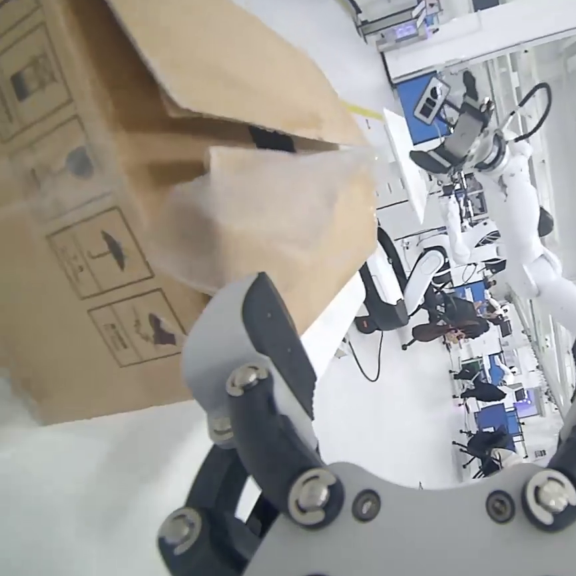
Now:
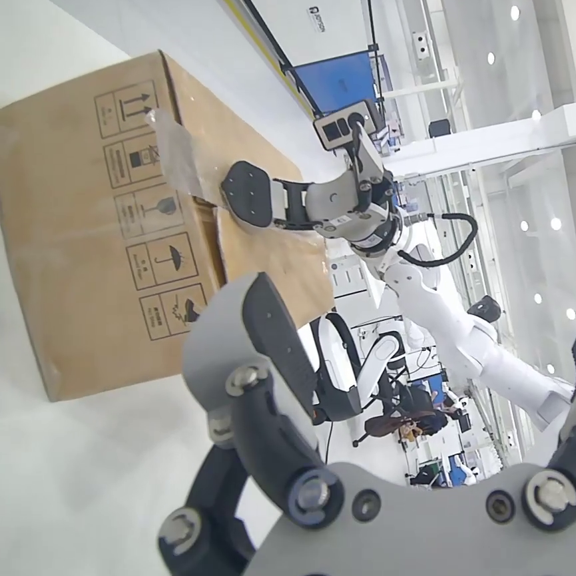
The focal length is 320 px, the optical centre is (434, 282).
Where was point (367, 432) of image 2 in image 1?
[415, 337]
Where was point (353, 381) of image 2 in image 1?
[399, 295]
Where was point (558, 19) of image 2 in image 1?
out of view
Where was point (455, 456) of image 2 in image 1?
[495, 355]
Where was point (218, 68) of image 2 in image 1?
out of view
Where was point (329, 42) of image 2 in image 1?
out of view
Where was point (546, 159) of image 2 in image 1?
out of view
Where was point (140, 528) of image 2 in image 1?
hidden
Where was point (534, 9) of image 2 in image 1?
out of view
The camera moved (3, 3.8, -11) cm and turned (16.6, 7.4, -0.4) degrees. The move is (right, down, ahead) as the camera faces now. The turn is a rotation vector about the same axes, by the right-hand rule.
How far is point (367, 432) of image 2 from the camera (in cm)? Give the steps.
In image 1: (415, 337)
Lens distortion: small
Without the rotation = (415, 337) rotated by (-16.6, -7.4, 0.4) degrees = (368, 442)
Parallax in y = 442 - 432 = 10 px
Pixels from centre = 442 - 282 = 160 px
Depth = (focal length × move down - pixels from centre × move ahead) / parallax = (320 × 3.8 - 160 × (-11)) / 10 = (1216 - (-1760)) / 10 = 2976 / 10 = 297.6 cm
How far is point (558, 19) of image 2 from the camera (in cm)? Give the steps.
In image 1: out of view, so can't triangulate
Estimated depth ≈ 634.0 cm
